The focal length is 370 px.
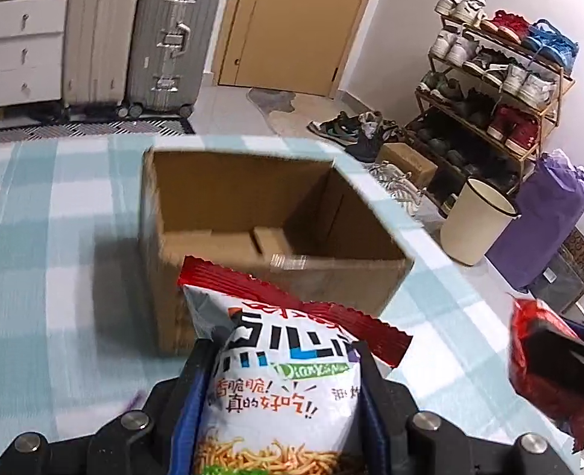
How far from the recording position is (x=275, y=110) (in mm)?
2054

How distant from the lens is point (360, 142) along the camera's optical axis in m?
1.842

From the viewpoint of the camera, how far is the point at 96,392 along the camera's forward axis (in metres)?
0.231

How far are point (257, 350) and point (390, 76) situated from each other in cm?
245.9

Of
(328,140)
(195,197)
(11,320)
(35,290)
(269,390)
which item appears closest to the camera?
(269,390)

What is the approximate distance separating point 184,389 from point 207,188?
293 mm

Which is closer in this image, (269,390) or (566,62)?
(269,390)

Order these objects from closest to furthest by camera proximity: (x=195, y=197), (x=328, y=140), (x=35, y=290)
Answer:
(x=35, y=290), (x=195, y=197), (x=328, y=140)

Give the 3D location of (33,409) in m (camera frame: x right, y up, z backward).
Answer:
(-0.189, -0.124, -0.200)

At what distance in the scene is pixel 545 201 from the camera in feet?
3.923

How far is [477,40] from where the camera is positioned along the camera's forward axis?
4.606ft

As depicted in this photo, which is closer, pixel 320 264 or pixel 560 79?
pixel 320 264

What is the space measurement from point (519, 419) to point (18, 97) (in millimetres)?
1882

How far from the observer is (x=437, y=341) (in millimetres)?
378

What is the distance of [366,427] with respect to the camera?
8.0 cm

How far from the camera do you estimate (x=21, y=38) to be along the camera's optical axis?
1.044 m

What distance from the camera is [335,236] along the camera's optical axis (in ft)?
1.279

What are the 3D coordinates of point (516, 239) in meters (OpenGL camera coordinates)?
(0.928, 0.002, -1.329)

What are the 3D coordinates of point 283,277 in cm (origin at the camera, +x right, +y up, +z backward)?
(-0.6, -2.7, -24.9)

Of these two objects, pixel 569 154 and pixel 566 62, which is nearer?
pixel 566 62

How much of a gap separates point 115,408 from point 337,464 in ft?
0.723

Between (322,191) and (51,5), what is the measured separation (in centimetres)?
145.3

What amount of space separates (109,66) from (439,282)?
5.040ft
